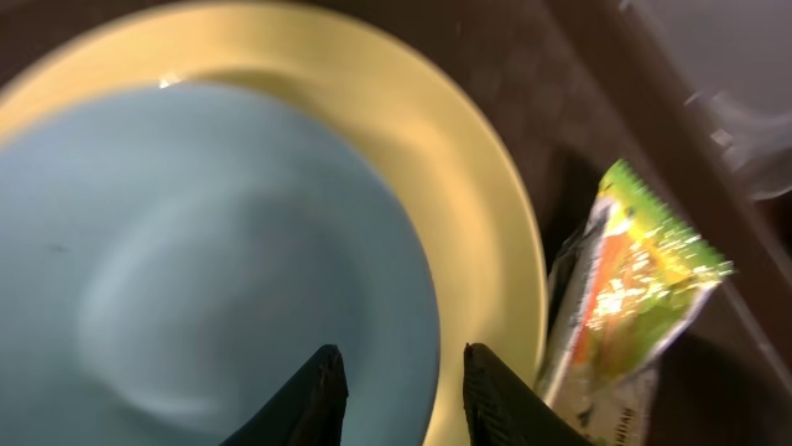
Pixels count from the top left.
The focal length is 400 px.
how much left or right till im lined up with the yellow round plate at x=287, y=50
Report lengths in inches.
About 1.5 inches to the left.
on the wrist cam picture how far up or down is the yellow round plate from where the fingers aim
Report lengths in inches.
Roughly 2.6 inches up.
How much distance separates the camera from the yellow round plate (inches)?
Approximately 5.3 inches.
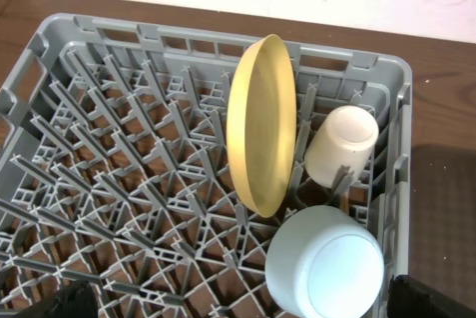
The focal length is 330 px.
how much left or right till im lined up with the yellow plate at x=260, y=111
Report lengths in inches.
About 1.0 inches to the right.
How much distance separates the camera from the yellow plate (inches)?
Approximately 14.6 inches.
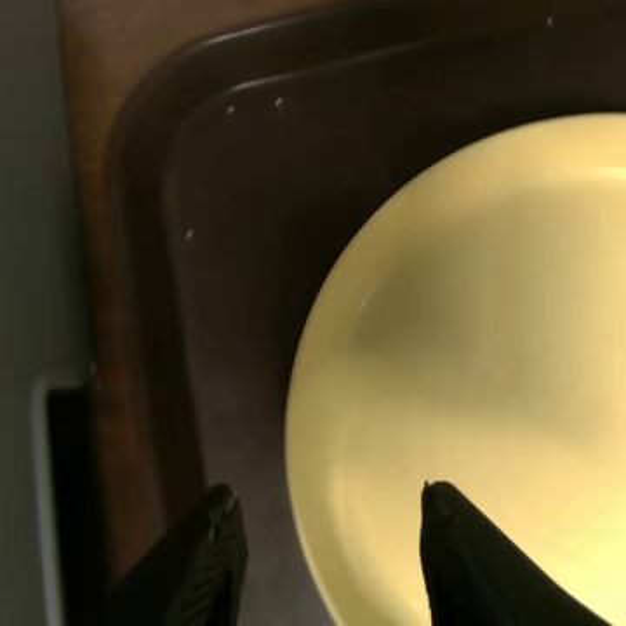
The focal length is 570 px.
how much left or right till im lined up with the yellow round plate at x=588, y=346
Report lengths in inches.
About 3.2 inches to the right.
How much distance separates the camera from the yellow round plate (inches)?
Approximately 6.8 inches.
